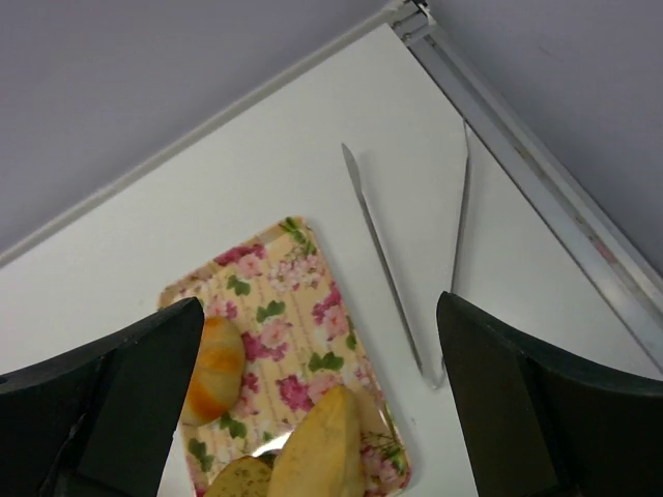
Query: camera to the spot at pixel (210, 421) distance pls
Give it in cm. Answer in JSON.
Result: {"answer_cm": 40.0}
Query: What is the depth value of the spot at pixel (106, 244), in cm? Answer in JSON.
Result: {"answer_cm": 57.1}
Query: Which one is closer up, the spot at pixel (207, 225) or the spot at pixel (206, 440)? Answer in JSON.
Result: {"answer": "spot at pixel (206, 440)"}
Query: I'd like the distance from the camera to the spot at pixel (523, 403). Give it in cm. Answer in JSON.
Result: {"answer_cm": 8.3}
Query: What depth does the camera see the spot at pixel (230, 128) at, in cm? Answer in JSON.
Result: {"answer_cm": 57.0}
Query: Estimate how far from the lens the spot at pixel (565, 152) is. Give it in cm. Answer in JSON.
Result: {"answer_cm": 42.1}
